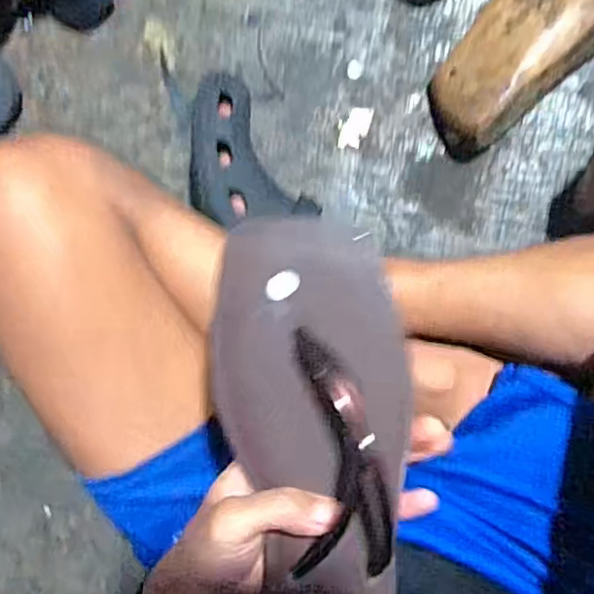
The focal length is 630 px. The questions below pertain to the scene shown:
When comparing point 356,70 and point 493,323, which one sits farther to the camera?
point 356,70

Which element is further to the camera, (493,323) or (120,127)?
(120,127)

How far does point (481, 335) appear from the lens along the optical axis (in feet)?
1.590

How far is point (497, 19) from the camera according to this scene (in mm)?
541

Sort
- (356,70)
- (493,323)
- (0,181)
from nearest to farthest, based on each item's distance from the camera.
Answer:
(0,181), (493,323), (356,70)

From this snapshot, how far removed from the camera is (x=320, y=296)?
0.999 feet

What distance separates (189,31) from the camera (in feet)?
1.974

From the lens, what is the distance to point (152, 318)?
1.329 ft

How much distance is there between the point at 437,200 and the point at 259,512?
14.77 inches

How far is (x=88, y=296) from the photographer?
381 millimetres

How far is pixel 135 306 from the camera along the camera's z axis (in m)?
0.398

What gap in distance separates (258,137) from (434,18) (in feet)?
0.609

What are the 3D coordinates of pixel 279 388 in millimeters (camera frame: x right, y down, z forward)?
(-8, 47, 313)

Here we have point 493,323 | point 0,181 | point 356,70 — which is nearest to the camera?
point 0,181

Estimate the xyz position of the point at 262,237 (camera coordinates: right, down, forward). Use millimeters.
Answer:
(-15, -26, 303)

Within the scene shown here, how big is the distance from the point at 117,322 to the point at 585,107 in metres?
0.446

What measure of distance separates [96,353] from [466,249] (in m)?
0.345

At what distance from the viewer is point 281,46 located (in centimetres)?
59.5

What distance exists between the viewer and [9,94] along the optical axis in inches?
24.17

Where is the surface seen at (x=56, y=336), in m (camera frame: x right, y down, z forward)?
(-0.141, 0.026, 0.380)

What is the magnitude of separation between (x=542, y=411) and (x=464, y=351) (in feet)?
0.283

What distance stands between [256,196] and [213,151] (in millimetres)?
46
